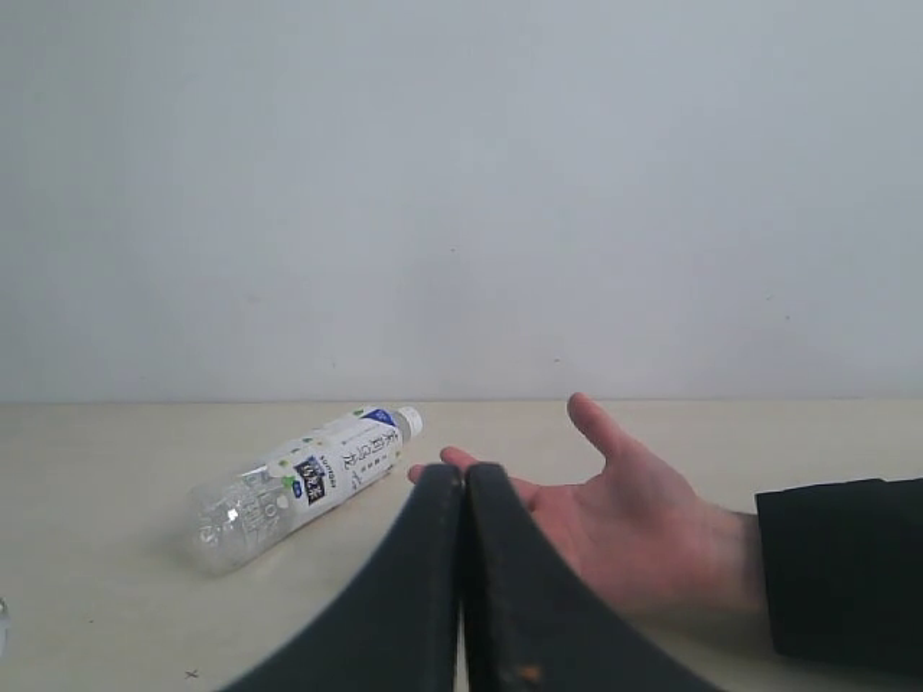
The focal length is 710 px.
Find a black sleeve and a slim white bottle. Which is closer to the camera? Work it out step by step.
Black sleeve: at (844, 541), depth: about 31.3 cm
Slim white bottle: at (254, 505), depth: about 50.7 cm
Compare the depths: 31.3 < 50.7
Closer: black sleeve
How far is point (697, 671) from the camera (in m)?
0.39
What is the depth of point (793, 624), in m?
0.33
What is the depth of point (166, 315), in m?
0.82
